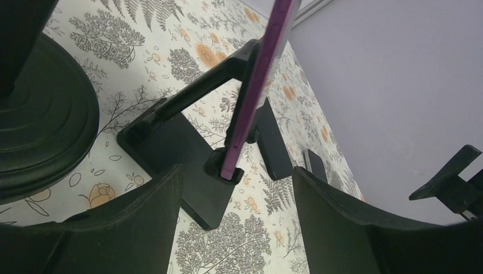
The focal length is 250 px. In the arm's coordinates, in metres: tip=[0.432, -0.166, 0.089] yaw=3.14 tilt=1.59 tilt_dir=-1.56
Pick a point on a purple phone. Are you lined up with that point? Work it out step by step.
Purple phone: at (244, 122)
Going straight down, the gripper lands at: (229, 175)
Offset right in the image ≈ -0.021 m (as if seen from straight overhead; perspective puts the point's pixel right of the landing spot)
Offset up in the image ≈ 0.011 m
Image right, in the arm's axes = (cos(yaw), sin(yaw)) = (cos(3.14), sin(3.14)) = (-1.000, 0.002)
Image up, in the arm's axes = (-sin(yaw), cos(yaw)) = (-0.002, -1.000)
Move = offset right × image right + offset up × image up = -0.021 × (-1.000, 0.002) + 0.011 × (-0.002, -1.000) = (0.021, -0.011) m
New position = tip + move = (0.432, -0.166) + (0.021, -0.011) = (0.453, -0.177) m
Distance to move = √(0.021² + (-0.011)²) = 0.024 m
Lined up (within 0.02 m)? 0.024 ≥ 0.02, so no
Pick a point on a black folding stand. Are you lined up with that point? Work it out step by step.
Black folding stand: at (171, 144)
Going straight down, the gripper lands at: (229, 175)
Offset right in the image ≈ -0.010 m
Offset up in the image ≈ 0.053 m
Image right, in the arm's axes = (cos(yaw), sin(yaw)) = (cos(3.14), sin(3.14)) = (-1.000, 0.002)
Image up, in the arm's axes = (-sin(yaw), cos(yaw)) = (-0.002, -1.000)
Move = offset right × image right + offset up × image up = -0.010 × (-1.000, 0.002) + 0.053 × (-0.002, -1.000) = (0.010, -0.053) m
New position = tip + move = (0.432, -0.166) + (0.010, -0.053) = (0.442, -0.219) m
Distance to move = √(0.010² + (-0.053)²) = 0.054 m
Lined up (within 0.02 m)? 0.054 ≥ 0.02, so no
